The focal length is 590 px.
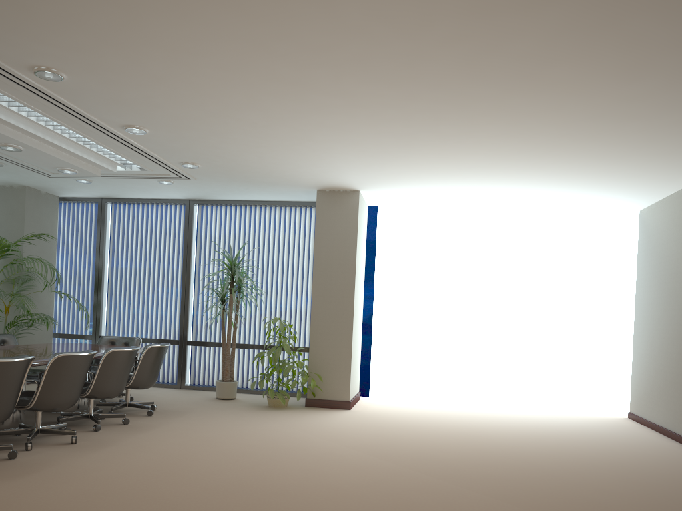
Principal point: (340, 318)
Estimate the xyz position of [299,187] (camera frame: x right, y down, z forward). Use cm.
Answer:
(-57, -180, 810)

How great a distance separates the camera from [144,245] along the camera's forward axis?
967cm

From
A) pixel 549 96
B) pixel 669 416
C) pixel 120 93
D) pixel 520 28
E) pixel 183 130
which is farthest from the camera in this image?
pixel 669 416

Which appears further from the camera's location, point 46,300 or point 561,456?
point 46,300

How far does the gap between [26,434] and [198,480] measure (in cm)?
232

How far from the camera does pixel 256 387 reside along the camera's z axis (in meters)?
9.31

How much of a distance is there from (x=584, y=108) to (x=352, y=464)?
3512 mm

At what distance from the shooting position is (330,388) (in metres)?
8.18

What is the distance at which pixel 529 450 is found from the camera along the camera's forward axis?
6.07 metres

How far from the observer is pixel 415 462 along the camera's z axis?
5.31m

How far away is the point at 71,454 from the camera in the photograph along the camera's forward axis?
16.5ft

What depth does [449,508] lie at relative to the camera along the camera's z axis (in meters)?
4.05

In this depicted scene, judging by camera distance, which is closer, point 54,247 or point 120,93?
point 120,93

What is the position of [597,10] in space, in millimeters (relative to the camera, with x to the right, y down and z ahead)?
(1414, -1692, 3234)

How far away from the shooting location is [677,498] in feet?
15.0

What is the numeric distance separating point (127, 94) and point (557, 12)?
3365mm

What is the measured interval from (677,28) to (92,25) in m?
3.51

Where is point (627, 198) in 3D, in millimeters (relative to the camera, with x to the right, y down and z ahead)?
(3819, -1595, 7842)

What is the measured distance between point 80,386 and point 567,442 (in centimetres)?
514

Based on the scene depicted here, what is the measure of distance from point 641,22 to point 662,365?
17.4ft

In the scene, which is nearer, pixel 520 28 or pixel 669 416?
pixel 520 28

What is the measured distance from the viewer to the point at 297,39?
3.74m

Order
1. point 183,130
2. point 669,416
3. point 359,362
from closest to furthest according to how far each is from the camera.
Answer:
point 183,130
point 669,416
point 359,362
